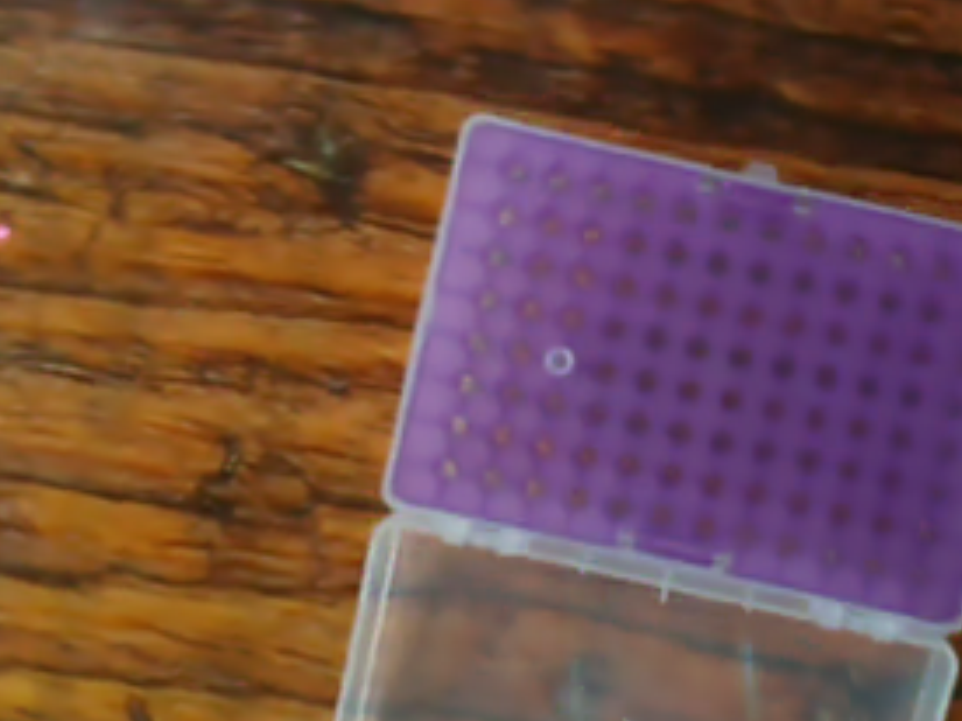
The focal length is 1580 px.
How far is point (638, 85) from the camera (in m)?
0.364
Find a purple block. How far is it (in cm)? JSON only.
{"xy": [718, 369], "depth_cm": 32.0}
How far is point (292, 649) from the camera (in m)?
0.365
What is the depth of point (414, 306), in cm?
36.5
